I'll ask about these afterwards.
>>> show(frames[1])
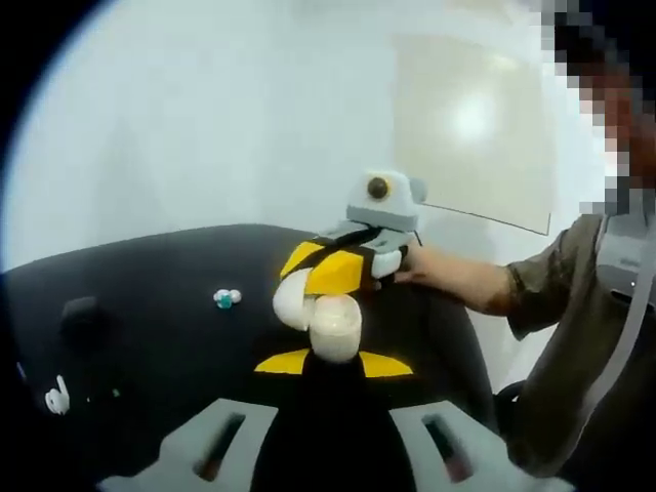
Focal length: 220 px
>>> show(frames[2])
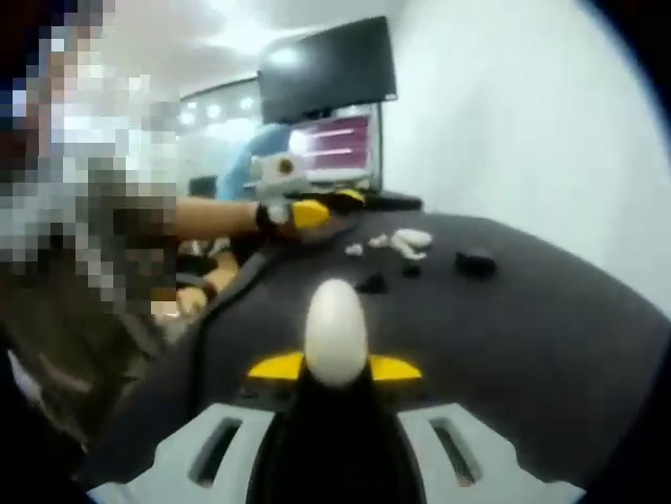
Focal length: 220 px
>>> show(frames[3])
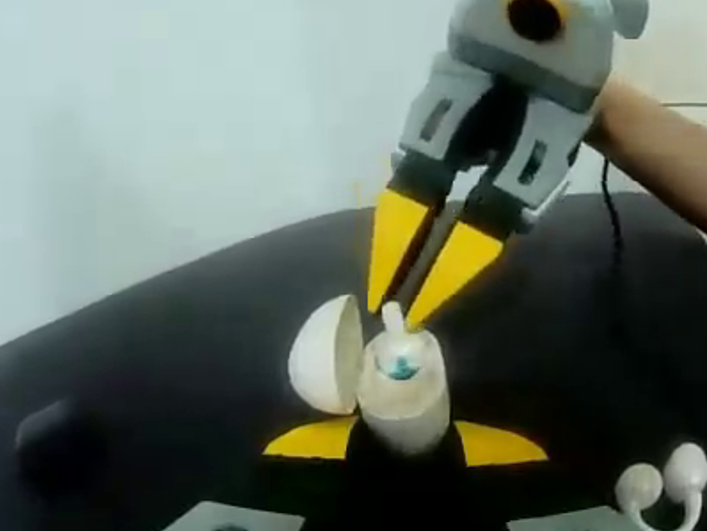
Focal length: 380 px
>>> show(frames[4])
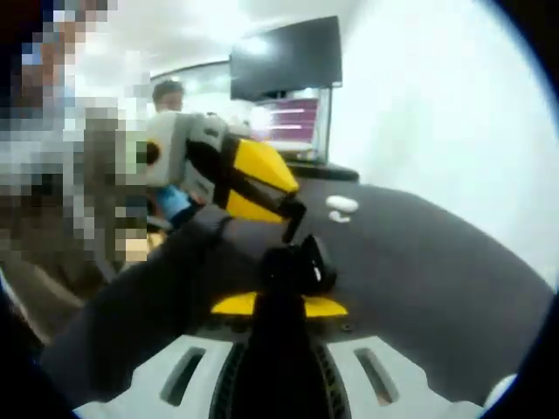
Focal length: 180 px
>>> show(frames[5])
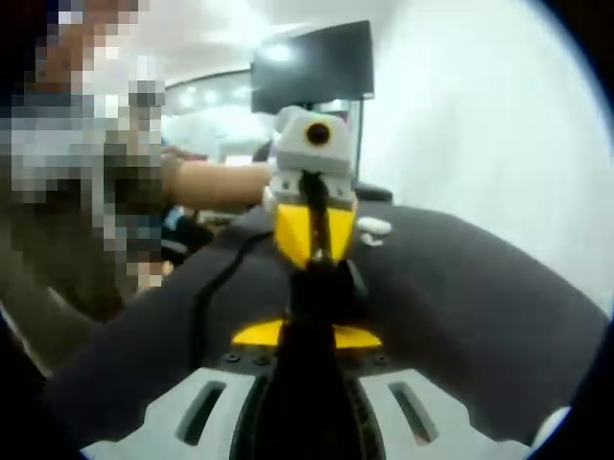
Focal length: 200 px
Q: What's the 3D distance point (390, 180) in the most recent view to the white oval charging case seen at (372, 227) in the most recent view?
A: Around 47.2 in.
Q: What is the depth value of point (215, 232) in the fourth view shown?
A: 8.6 in from the camera.
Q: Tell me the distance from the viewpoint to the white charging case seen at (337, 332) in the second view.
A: That's 3.5 in.
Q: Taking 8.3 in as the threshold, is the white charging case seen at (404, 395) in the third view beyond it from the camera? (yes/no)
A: no
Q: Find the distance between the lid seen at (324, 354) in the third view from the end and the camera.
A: That's 4.1 in.
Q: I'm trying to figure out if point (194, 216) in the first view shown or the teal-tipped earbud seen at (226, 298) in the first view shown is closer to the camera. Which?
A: Pretty sure it's the teal-tipped earbud seen at (226, 298) in the first view shown.
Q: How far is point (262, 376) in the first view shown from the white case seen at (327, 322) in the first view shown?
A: 1.7 in or so.
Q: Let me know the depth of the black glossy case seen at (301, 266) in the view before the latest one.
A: Somewhere near 5.7 in.
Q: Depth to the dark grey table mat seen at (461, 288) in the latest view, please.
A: Looks like 6.6 in.
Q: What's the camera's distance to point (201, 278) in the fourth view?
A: Estimated at 5.4 in.
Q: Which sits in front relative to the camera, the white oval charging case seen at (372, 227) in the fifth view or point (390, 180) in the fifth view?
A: Going with the white oval charging case seen at (372, 227) in the fifth view.
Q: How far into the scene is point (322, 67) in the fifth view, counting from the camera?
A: The depth is 23.8 in.
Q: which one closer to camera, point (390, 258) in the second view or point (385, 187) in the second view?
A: Point (390, 258) in the second view, it seems.
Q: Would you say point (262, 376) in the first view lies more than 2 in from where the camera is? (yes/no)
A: yes
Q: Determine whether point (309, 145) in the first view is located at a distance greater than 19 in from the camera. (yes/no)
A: yes
